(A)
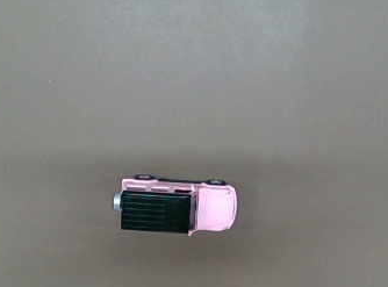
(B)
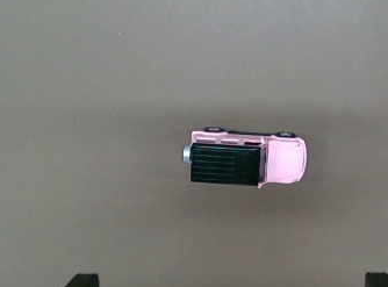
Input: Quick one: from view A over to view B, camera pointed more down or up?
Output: down
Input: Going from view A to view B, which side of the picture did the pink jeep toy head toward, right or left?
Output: right
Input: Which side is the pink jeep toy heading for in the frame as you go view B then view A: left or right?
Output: left
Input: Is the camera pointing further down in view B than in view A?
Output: yes
